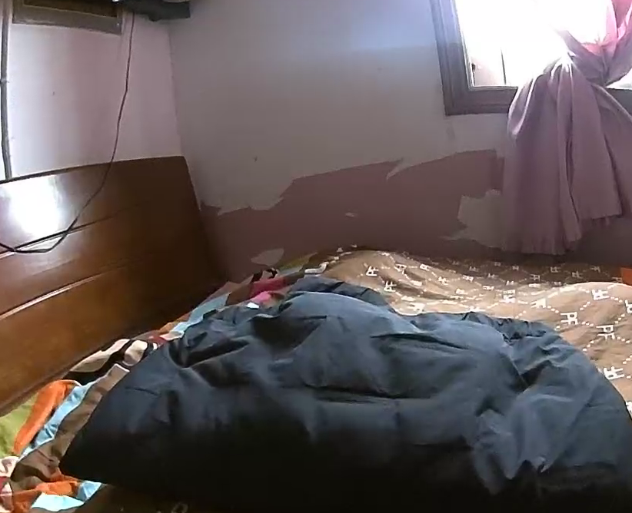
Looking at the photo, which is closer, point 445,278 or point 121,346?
point 121,346

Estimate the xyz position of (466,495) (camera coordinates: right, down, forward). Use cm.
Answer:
(10.3, 16.1, 28.2)

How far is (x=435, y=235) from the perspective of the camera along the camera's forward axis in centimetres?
139.1

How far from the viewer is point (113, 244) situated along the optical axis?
1.210m

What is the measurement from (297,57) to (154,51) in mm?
521

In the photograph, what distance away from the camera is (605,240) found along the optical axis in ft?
3.784

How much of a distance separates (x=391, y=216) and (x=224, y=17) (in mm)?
932

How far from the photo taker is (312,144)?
1486mm

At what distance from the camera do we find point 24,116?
1052 millimetres

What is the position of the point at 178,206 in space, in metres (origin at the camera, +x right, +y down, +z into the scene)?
(-0.443, -0.180, 1.501)

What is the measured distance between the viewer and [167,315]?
1357mm

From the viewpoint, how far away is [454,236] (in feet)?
4.488

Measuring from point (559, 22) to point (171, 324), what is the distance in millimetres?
1312

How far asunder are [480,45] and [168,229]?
108.3 centimetres

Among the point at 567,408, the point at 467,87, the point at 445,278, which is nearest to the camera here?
the point at 567,408

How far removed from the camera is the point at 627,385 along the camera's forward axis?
0.457m

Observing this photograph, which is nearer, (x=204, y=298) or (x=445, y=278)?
(x=445, y=278)

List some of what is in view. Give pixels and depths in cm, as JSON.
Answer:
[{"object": "dark navy padded jacket", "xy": [367, 421], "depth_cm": 32.9}]
